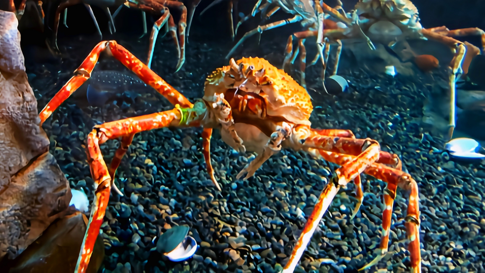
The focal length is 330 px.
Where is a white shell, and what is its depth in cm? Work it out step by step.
Position in the image: (183, 250)
Endpoints: (169, 259), (196, 241)
Size in the image = sqrt((196 - 169)^2 + (259 - 241)^2) = 32 px
True size: about 8.0 cm
Depth = focal length * true size / size in the image = 330 * 8.0 / 32 = 82.5 cm
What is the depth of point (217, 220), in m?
0.946
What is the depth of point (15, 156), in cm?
66.5
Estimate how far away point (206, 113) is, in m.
0.997
